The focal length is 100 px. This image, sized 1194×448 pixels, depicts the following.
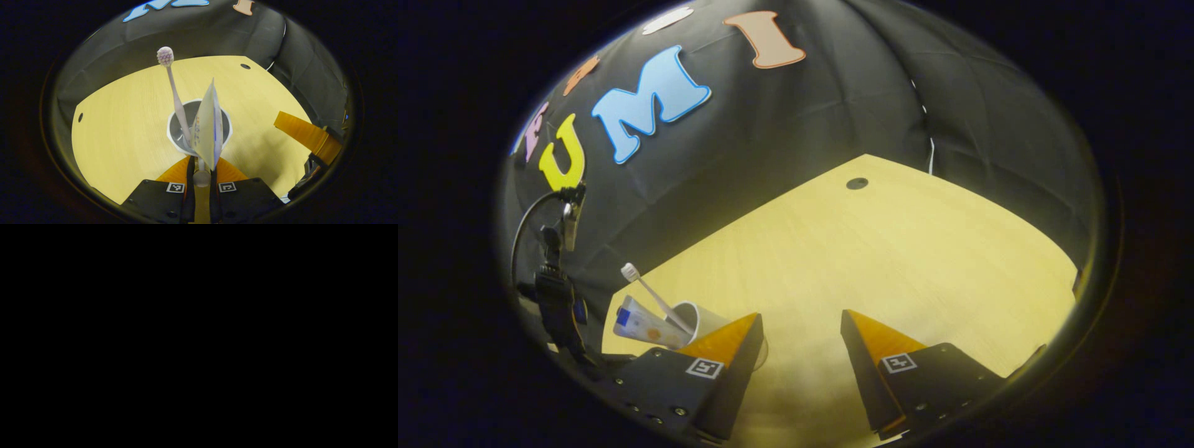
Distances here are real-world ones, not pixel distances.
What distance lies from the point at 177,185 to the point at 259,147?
0.230 m

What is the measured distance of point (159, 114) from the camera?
0.236 meters

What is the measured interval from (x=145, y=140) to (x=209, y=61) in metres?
0.440

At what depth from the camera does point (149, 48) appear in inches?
11.38

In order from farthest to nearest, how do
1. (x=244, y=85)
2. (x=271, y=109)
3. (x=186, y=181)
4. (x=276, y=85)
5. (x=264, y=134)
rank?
(x=276, y=85) → (x=244, y=85) → (x=271, y=109) → (x=264, y=134) → (x=186, y=181)

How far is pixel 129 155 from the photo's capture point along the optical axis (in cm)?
16.7

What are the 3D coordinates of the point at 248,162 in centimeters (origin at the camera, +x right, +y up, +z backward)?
(11.8, -13.3, -18.5)

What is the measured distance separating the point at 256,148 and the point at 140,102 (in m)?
0.345

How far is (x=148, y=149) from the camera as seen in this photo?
18.5cm

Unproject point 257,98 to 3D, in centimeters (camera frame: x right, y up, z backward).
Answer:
(20.6, 5.7, -29.7)

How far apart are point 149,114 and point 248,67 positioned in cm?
49.8

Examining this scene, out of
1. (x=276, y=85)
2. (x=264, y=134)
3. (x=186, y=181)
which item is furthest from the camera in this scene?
(x=276, y=85)

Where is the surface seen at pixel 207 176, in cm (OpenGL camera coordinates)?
(1.0, -7.9, -8.8)

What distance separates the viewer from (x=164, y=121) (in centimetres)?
22.7

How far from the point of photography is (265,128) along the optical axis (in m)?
0.236

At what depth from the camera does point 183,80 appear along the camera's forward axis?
31.2cm

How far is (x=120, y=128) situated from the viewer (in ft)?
0.654

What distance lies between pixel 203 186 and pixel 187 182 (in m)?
0.026

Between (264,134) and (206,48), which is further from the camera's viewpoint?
(206,48)

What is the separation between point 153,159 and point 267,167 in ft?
0.943

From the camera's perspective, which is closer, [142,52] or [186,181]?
[186,181]

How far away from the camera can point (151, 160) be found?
0.173 metres
